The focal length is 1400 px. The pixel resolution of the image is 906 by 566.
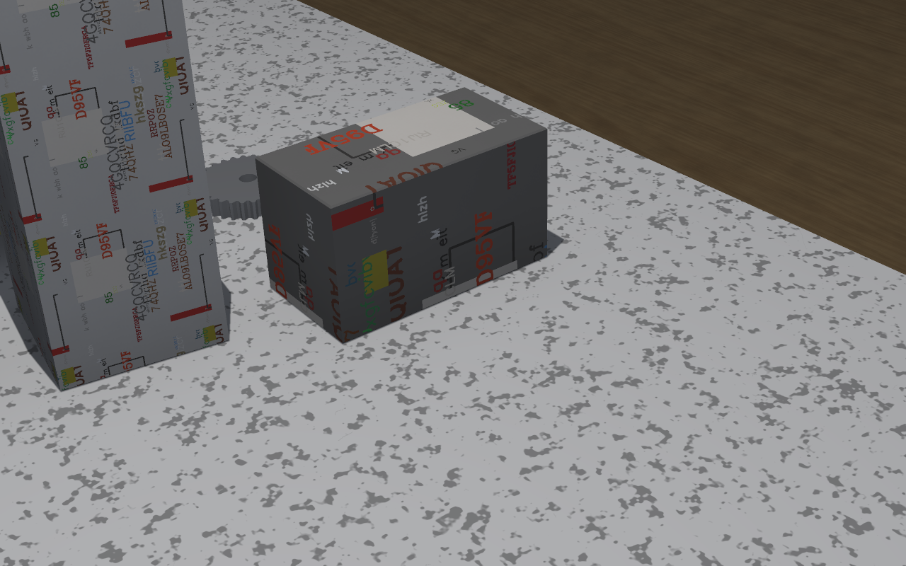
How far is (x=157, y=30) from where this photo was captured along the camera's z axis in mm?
535

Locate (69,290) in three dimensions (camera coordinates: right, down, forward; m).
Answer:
(-0.155, 0.003, 0.567)

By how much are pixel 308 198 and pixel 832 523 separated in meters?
0.247

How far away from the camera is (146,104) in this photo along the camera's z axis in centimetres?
54.6

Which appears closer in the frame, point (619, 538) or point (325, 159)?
point (619, 538)

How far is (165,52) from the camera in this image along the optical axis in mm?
540

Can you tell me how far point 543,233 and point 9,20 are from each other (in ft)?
0.867

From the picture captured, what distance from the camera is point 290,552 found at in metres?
0.498

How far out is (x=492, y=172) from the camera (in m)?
0.623

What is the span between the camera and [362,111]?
2.685 ft

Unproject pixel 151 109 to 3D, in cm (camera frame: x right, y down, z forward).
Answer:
(-11.8, -6.8, 54.8)

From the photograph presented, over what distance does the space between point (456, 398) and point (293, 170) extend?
12.3 cm

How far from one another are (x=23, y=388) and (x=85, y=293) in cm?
5.4

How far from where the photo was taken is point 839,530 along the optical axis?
49.8 centimetres

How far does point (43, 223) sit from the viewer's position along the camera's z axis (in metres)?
0.548

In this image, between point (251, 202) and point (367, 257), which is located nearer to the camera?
point (367, 257)

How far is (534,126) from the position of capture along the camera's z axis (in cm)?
63.4

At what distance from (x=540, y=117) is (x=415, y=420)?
0.954 feet

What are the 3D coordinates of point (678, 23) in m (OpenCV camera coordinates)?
(0.483, -0.556, 3.008)

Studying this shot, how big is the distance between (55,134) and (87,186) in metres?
0.026

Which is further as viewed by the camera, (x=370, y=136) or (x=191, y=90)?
(x=370, y=136)

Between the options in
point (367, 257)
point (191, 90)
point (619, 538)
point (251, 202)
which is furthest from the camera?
point (251, 202)

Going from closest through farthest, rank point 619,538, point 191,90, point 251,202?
point 619,538
point 191,90
point 251,202
